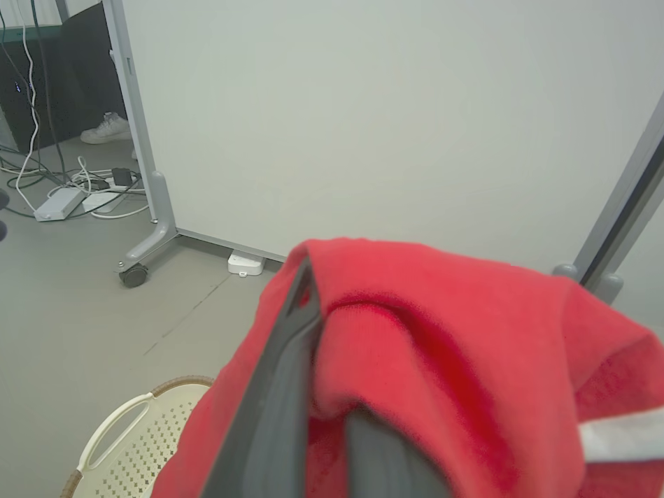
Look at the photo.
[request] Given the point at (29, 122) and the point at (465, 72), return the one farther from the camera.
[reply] The point at (29, 122)
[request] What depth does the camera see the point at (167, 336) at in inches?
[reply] 29.2 in
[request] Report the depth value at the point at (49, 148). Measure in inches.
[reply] 61.8 in
